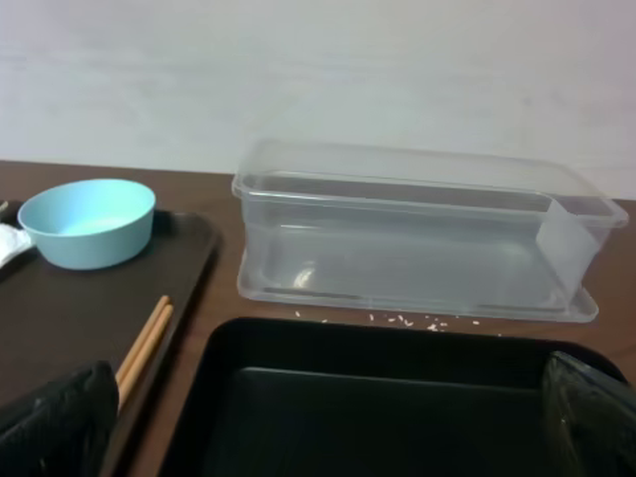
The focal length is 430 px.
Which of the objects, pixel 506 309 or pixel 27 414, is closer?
pixel 27 414

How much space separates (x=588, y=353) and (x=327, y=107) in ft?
1.358

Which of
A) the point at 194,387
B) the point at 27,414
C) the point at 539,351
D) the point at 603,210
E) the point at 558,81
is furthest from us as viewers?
the point at 558,81

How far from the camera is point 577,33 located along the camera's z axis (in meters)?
0.514

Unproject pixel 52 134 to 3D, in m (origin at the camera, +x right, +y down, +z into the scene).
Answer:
(-0.373, -0.146, 0.600)

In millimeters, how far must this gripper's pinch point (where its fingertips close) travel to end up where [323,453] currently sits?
190

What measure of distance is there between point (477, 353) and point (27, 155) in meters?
0.653

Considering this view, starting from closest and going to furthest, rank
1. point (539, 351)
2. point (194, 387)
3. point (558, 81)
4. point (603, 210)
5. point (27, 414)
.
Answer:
1. point (27, 414)
2. point (194, 387)
3. point (539, 351)
4. point (603, 210)
5. point (558, 81)

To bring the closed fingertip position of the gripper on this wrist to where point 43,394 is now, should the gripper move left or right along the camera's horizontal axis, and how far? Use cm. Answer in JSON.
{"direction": "left", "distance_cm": 4.9}

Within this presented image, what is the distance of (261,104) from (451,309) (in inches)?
14.28

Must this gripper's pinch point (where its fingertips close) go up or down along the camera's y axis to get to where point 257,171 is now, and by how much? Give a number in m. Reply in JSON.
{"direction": "up", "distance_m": 0.092}

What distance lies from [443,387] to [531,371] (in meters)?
0.064

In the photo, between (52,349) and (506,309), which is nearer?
(52,349)

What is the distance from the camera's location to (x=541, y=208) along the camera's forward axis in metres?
0.431

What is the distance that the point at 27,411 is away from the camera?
0.233ft

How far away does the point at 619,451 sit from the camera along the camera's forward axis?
2.57 inches

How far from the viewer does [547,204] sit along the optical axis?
16.98 inches

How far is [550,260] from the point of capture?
428mm

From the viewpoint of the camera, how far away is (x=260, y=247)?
15.29 inches

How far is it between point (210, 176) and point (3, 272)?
0.920 ft

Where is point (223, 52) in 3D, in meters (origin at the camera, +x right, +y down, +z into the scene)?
(-0.119, -0.234, 0.538)

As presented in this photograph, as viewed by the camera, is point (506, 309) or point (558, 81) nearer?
point (506, 309)

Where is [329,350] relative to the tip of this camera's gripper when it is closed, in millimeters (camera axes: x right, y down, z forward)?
(8, 45, 211)

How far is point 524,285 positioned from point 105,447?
411mm

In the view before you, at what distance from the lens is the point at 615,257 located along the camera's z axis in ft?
1.585

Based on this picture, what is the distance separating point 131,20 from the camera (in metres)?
0.522

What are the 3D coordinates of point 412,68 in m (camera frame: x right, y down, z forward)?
(0.120, -0.215, 0.541)
